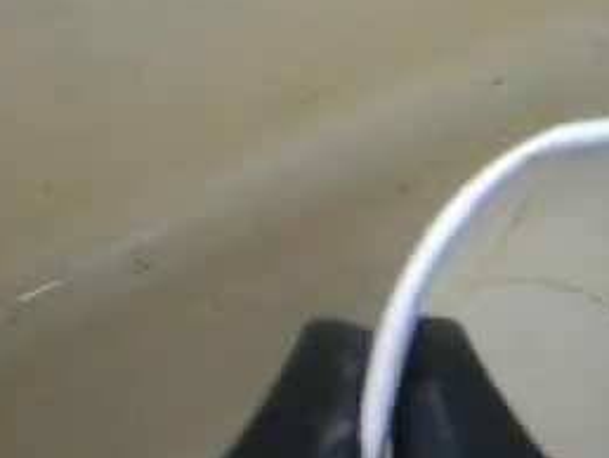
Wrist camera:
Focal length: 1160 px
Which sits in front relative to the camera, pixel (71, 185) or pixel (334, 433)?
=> pixel (334, 433)
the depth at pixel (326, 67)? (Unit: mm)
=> 243
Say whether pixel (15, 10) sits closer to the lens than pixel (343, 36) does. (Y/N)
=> Y
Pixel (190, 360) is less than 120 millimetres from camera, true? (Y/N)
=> N
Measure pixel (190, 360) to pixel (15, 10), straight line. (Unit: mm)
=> 94
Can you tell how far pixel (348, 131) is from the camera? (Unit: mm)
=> 266
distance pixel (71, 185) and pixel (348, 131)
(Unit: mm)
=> 65
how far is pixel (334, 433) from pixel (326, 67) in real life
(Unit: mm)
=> 157
